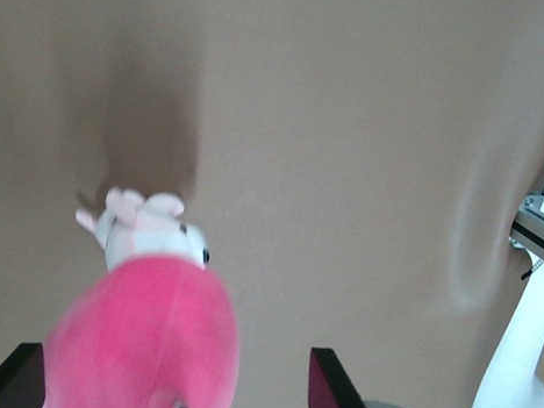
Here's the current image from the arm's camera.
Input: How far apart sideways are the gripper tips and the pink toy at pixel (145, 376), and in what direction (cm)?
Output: To be in line with the pink toy at pixel (145, 376), the fingertips should slide 2.0 cm left.
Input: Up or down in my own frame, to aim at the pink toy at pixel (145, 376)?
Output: Per the wrist feed, pointing the jaws at the pink toy at pixel (145, 376) needs a move down.
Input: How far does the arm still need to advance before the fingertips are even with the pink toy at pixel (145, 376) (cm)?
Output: The pink toy at pixel (145, 376) lies ahead of the gripper tips, along the gripper axis, by 6.0 cm.
